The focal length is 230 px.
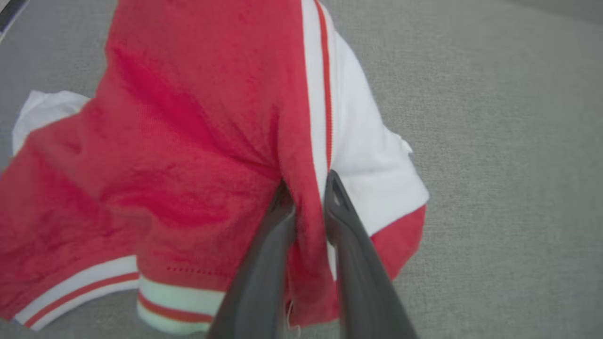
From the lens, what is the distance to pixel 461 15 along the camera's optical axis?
0.223 meters

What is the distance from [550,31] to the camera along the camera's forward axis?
0.241 m

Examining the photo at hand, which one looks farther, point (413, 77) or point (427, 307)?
point (413, 77)

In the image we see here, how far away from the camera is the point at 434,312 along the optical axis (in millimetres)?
134

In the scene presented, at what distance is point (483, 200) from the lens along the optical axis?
0.157 m

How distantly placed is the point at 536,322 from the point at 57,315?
0.943ft

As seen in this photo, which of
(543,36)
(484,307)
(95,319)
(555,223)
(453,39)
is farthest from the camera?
(543,36)

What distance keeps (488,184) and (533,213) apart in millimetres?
41

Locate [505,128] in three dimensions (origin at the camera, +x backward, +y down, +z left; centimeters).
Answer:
(-17.9, -2.7, -16.4)

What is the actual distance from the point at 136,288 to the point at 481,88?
287 millimetres

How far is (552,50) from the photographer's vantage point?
226 mm

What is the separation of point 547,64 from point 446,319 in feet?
0.858

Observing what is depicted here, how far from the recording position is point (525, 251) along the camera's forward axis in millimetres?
150

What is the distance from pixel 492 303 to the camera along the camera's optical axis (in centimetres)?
13.9

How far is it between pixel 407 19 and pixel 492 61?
86mm

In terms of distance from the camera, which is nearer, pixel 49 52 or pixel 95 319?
pixel 95 319

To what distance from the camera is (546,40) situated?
23.1 cm

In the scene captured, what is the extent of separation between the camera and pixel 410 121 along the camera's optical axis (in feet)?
0.555

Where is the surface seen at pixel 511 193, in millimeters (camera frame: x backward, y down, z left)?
(-161, 23, -153)

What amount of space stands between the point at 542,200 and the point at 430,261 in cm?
10.7

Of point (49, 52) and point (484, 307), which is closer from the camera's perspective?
point (484, 307)

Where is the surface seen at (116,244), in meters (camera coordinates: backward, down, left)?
(-0.125, 0.046, 0.103)

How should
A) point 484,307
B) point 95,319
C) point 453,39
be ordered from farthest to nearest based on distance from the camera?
point 453,39 > point 484,307 > point 95,319
